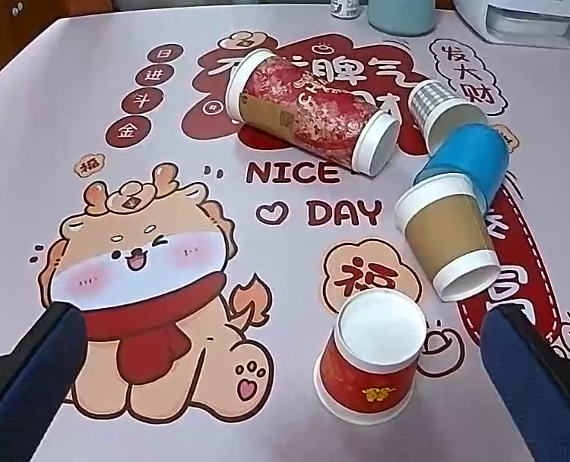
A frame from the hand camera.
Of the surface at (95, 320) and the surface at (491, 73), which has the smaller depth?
the surface at (95, 320)

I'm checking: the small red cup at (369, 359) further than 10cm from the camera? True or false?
true

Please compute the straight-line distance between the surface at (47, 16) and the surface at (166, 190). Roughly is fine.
206cm

